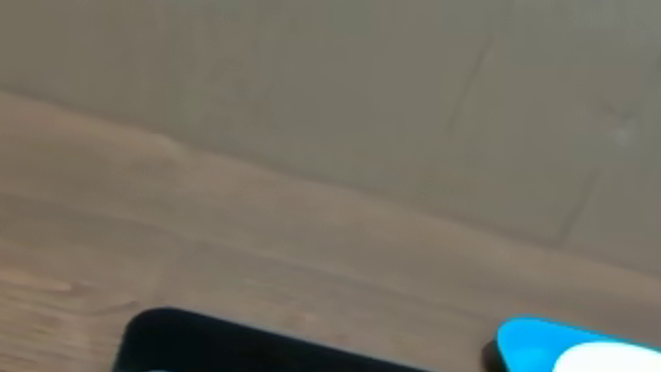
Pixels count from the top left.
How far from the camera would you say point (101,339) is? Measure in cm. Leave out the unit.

34.3

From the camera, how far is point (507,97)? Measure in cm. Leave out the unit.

60.9

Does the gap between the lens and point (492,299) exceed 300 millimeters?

yes

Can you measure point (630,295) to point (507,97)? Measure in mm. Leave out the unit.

204

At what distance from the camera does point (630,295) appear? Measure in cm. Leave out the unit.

62.0

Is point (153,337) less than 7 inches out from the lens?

no

